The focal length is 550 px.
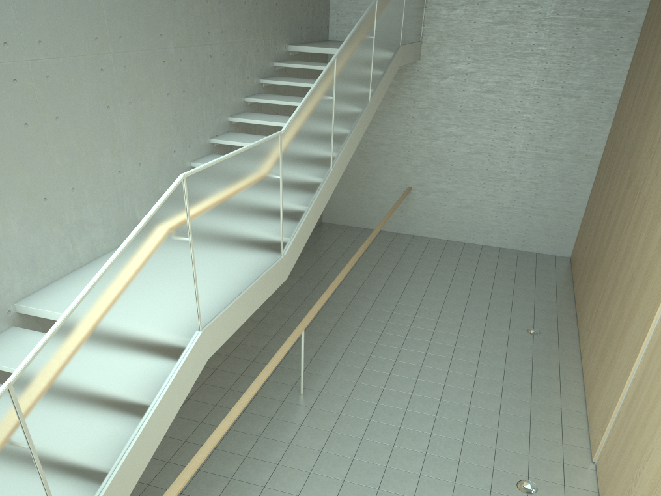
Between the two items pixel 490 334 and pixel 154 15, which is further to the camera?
pixel 490 334

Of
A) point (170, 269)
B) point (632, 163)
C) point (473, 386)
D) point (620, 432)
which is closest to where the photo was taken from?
point (170, 269)

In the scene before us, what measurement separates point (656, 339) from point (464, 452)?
190 centimetres

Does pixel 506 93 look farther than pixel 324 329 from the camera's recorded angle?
Yes

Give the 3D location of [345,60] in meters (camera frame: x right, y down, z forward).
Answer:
(0.15, -1.77, 6.28)

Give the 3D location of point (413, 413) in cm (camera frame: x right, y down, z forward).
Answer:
(89, 171, 568)

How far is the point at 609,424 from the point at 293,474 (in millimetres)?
2952

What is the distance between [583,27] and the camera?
30.9ft

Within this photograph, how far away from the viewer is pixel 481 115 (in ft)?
33.4

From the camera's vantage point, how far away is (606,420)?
16.3 feet

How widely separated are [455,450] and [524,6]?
7.14 metres

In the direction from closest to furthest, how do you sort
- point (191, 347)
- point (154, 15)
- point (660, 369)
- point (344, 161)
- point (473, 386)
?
point (191, 347) < point (660, 369) < point (154, 15) < point (473, 386) < point (344, 161)

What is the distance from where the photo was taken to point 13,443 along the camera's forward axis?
2.25m

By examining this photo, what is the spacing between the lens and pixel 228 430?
17.3 feet

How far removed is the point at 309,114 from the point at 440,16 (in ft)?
17.8

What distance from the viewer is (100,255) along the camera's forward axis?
16.9 ft

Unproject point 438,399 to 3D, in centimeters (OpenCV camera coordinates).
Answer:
(120, 163, 593)

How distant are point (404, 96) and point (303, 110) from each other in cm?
555

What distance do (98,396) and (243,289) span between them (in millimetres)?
1774

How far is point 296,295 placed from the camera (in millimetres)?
8348

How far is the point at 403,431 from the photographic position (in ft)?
17.6

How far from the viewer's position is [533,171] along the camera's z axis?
10155mm

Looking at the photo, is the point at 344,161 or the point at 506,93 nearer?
the point at 344,161
